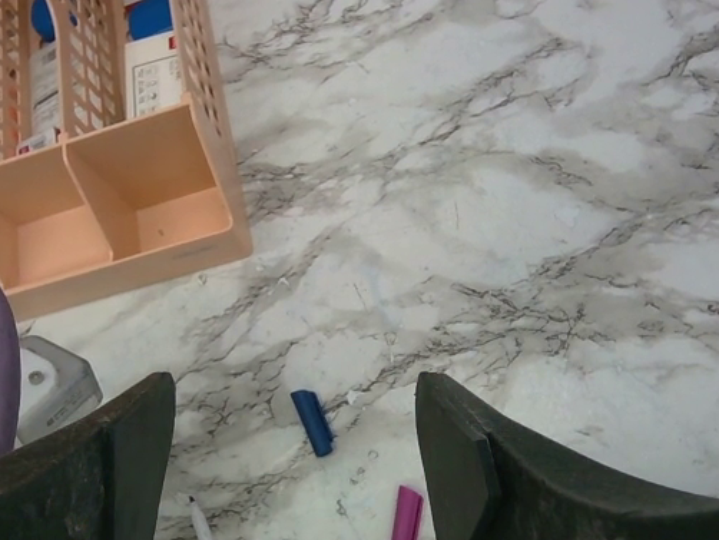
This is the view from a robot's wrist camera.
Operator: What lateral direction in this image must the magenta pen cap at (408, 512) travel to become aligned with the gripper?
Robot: left
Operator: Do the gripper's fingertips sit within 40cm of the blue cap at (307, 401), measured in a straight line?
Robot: yes
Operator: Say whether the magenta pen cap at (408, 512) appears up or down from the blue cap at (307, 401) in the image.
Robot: down
